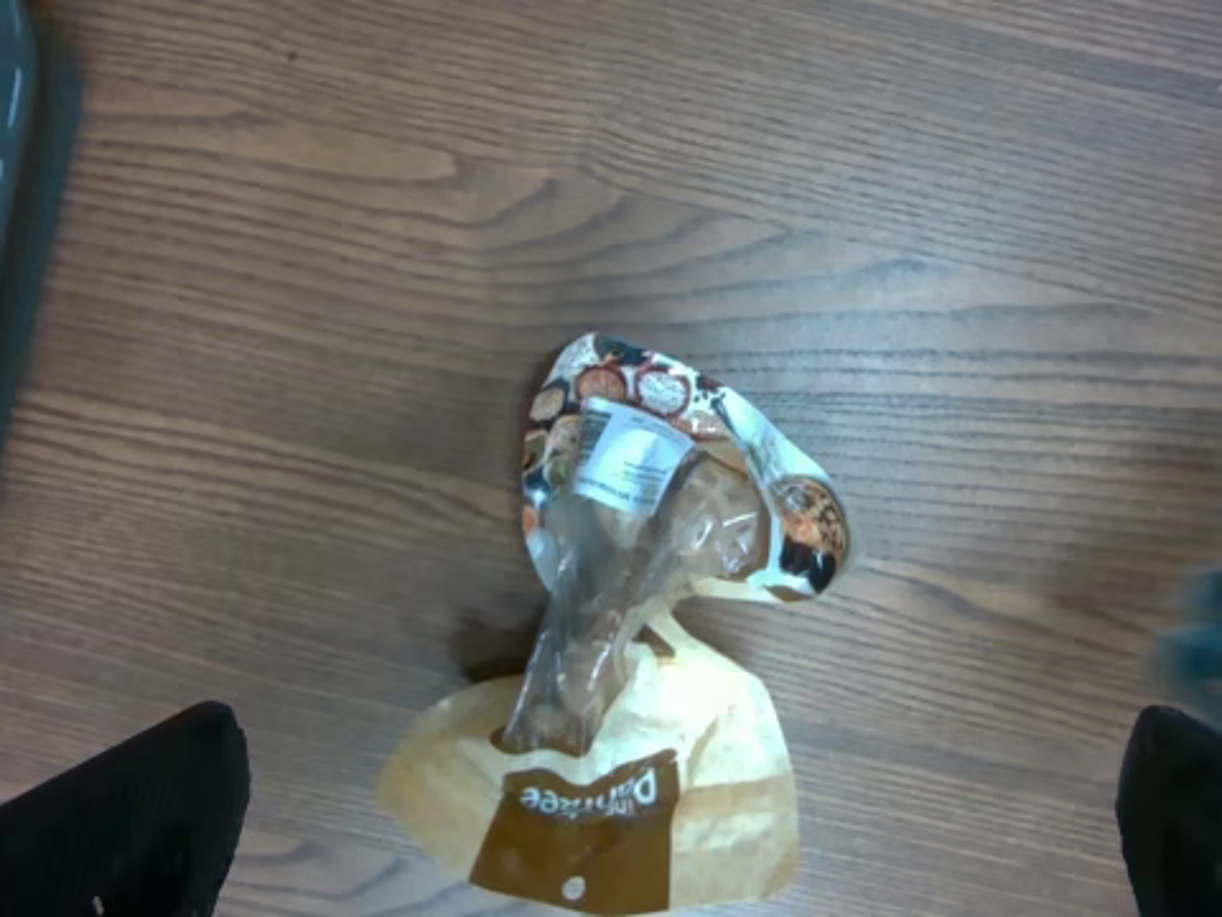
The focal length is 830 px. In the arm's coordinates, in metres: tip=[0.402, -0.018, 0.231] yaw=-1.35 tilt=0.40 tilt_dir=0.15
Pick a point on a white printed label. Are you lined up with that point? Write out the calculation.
White printed label: at (635, 447)
Spot straight below the gripper: (650, 528)
Error right in the image ≈ -0.006 m
Error up in the image ≈ 0.028 m
Image right, in the arm's axes = (cos(yaw), sin(yaw)) = (cos(-1.35), sin(-1.35)) = (0.219, -0.976)
Image up, in the arm's axes = (-sin(yaw), cos(yaw)) = (0.976, 0.219)
Move = error right × image right + error up × image up = -0.006 × (0.219, -0.976) + 0.028 × (0.976, 0.219) = (0.026, 0.012) m
Goal = tip + move = (0.402, -0.018) + (0.026, 0.012) = (0.428, -0.006) m
Length of the move = √(0.026² + 0.012²) = 0.029 m
Lined up (within 0.02 m)? 0.029 ≥ 0.02, so no
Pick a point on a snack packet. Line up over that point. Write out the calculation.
Snack packet: at (584, 780)
Spot straight below the gripper: (650, 528)
Error right in the image ≈ -0.022 m
Error up in the image ≈ -0.088 m
Image right, in the arm's axes = (cos(yaw), sin(yaw)) = (cos(-1.35), sin(-1.35)) = (0.219, -0.976)
Image up, in the arm's axes = (-sin(yaw), cos(yaw)) = (0.976, 0.219)
Move = error right × image right + error up × image up = -0.022 × (0.219, -0.976) + (-0.088) × (0.976, 0.219) = (-0.091, 0.002) m
Goal = tip + move = (0.402, -0.018) + (-0.091, 0.002) = (0.311, -0.016) m
Length of the move = √((-0.091)² + 0.002²) = 0.091 m
Lined up before the move (within 0.02 m)? 0.091 ≥ 0.02, so no
